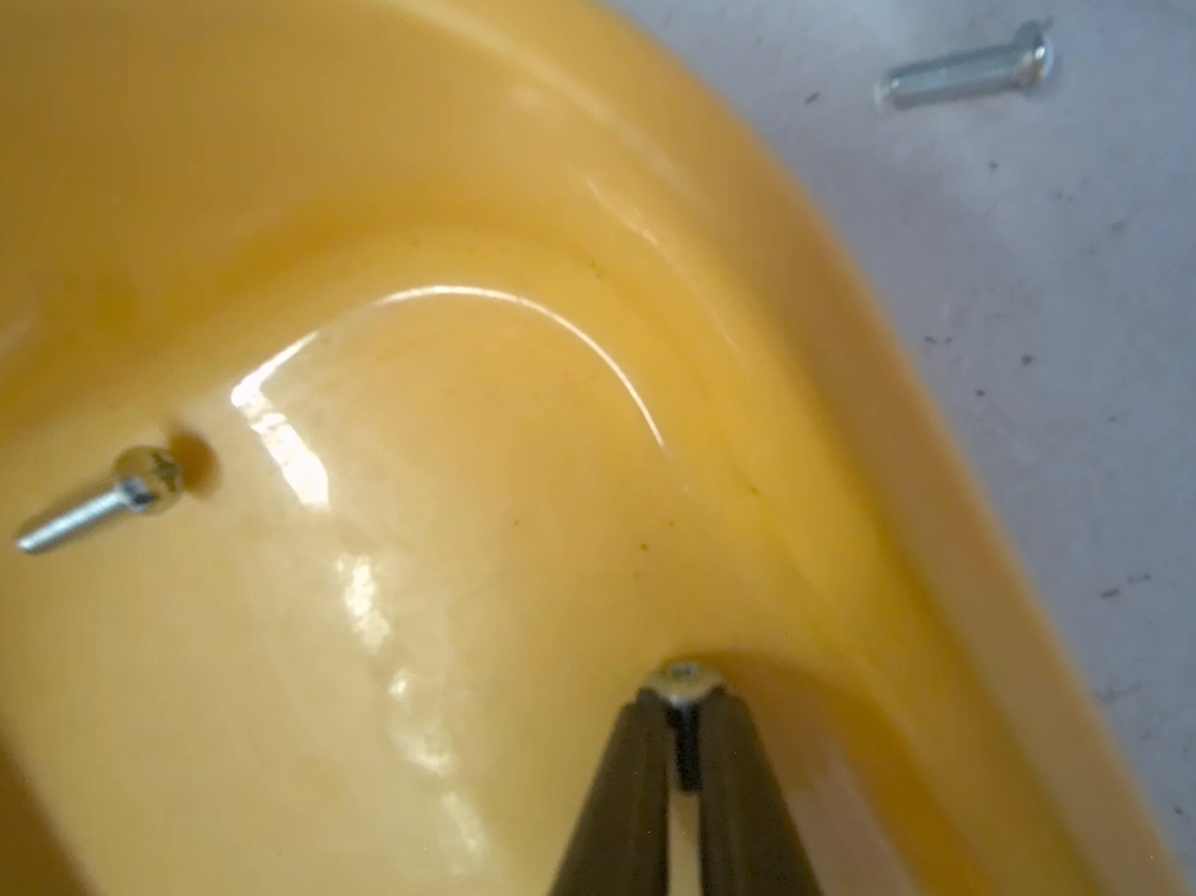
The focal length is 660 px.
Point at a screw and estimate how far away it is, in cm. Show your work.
Location: (145, 475)
Endpoints: (27, 520), (180, 468)
Span in the image = sqrt((180 - 27)**2 + (520 - 468)**2) = 162 px
Physical span ~ 2.3 cm
Depth = focal length * physical span / span in the image = 660 * 2.3 / 162 = 9.4 cm
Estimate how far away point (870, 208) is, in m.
0.106
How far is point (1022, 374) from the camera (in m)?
0.107
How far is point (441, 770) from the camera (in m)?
0.098
